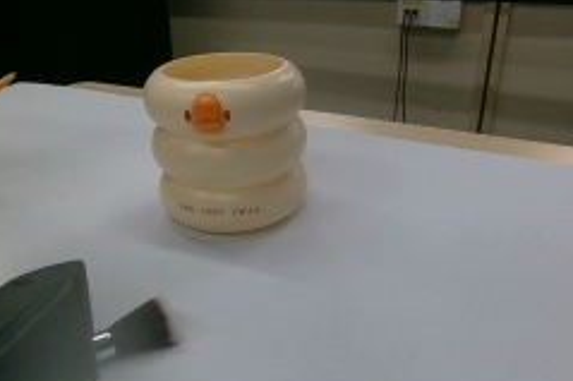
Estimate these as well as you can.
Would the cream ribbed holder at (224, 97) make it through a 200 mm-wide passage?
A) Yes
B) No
A) Yes
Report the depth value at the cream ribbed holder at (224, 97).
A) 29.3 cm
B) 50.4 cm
A) 29.3 cm
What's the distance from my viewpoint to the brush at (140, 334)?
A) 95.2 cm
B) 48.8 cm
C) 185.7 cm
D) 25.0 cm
D) 25.0 cm
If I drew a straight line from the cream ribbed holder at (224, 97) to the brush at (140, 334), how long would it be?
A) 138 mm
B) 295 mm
A) 138 mm
